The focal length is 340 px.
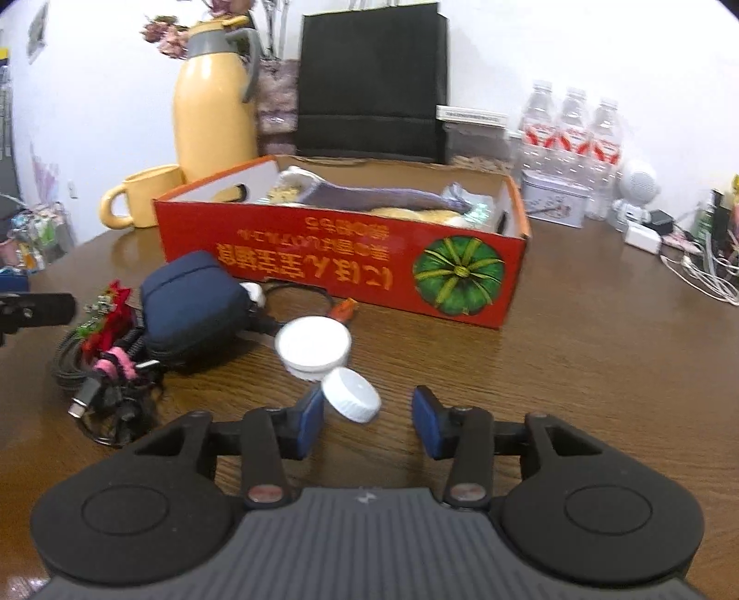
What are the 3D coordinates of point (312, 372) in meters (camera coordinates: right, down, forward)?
(-0.031, 0.036, 0.189)

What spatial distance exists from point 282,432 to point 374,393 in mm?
77

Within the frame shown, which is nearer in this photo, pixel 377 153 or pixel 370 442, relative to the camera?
pixel 370 442

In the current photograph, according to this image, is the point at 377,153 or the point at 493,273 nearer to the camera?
the point at 493,273

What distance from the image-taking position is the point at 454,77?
51.6 cm

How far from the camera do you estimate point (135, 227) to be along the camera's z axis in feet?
1.444

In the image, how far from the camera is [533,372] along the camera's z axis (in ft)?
0.658

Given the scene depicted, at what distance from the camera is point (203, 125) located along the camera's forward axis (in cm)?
43.1

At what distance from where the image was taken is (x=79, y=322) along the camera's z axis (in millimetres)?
233

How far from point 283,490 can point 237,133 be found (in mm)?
549

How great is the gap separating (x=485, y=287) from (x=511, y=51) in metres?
0.534

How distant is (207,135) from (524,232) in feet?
1.562

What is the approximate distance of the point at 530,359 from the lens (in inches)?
8.30

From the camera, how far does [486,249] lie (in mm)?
205

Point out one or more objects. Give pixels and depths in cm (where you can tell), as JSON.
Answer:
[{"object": "navy zip case", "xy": [194, 300], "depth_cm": 19.0}, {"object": "red cardboard box", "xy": [332, 259], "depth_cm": 24.8}, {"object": "coiled braided cable", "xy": [88, 369]}, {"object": "red-and-green flower hair clip", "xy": [109, 314], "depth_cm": 18.3}, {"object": "tin", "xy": [554, 202], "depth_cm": 45.0}]

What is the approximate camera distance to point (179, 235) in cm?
28.8

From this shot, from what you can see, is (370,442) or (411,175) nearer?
(370,442)

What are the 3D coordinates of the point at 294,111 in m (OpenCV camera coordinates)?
(-0.136, -0.364, 0.550)
